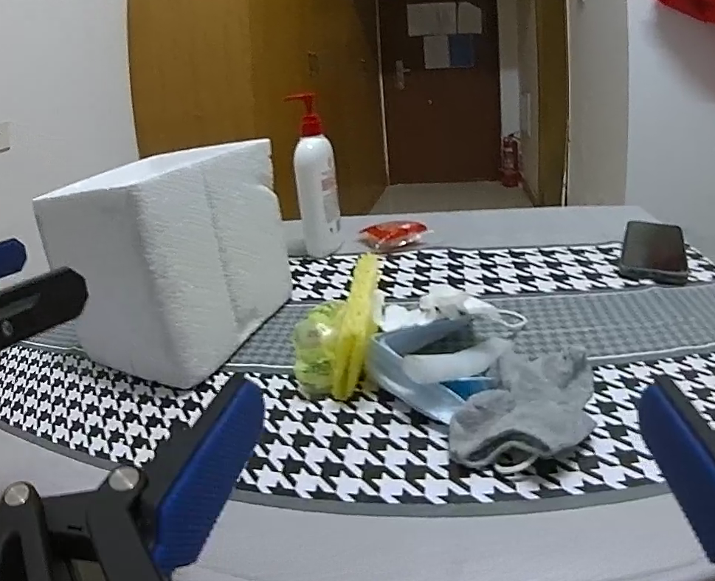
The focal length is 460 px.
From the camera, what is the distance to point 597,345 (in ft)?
1.043

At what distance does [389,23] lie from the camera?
3484mm

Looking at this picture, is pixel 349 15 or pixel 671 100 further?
pixel 349 15

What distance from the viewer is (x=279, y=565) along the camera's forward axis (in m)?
0.197

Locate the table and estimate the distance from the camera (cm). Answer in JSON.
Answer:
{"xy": [450, 546], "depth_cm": 19.3}

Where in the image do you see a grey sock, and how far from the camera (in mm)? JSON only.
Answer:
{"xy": [524, 410], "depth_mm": 241}

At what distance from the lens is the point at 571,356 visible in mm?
272

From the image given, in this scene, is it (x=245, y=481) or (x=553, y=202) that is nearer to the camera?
(x=245, y=481)

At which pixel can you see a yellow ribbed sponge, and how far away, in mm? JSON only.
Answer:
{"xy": [358, 332], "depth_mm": 291}

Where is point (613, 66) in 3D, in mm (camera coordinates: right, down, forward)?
(846, -766, 1219)

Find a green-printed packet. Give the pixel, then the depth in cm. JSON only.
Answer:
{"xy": [317, 347], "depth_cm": 31.4}

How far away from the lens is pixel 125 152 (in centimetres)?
162.6

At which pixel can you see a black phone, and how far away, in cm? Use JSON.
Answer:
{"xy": [654, 251], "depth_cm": 42.5}

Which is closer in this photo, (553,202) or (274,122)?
(274,122)

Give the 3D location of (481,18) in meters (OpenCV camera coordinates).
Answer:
(0.980, -2.337, 3.282)

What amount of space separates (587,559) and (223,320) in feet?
1.021

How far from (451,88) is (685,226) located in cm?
286.2

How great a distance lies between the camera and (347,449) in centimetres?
26.9

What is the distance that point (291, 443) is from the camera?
0.920 ft

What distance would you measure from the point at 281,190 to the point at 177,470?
181.1 cm

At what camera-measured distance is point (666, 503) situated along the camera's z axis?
17.7 centimetres

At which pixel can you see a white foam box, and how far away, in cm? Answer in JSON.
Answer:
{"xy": [170, 258], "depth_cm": 30.4}

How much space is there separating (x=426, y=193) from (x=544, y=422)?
3695 mm
